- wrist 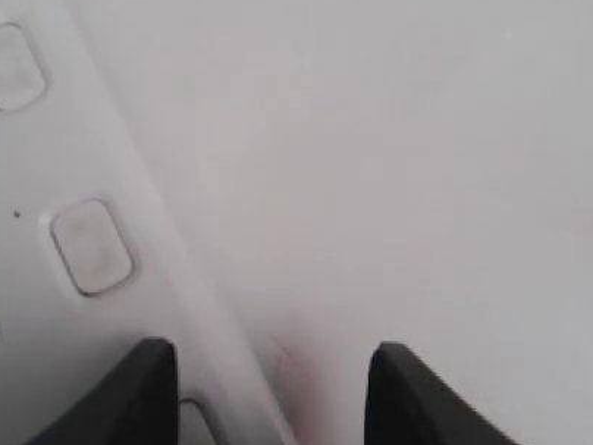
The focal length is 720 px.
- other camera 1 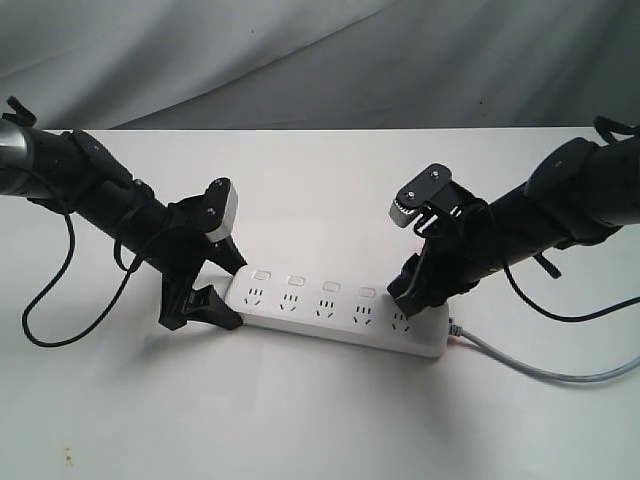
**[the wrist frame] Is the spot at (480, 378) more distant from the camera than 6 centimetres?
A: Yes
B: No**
A

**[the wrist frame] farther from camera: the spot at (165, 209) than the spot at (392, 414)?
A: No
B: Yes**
B

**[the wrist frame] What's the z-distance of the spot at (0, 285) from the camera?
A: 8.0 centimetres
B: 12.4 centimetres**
B

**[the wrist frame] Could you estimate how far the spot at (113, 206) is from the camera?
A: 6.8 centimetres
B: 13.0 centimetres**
B

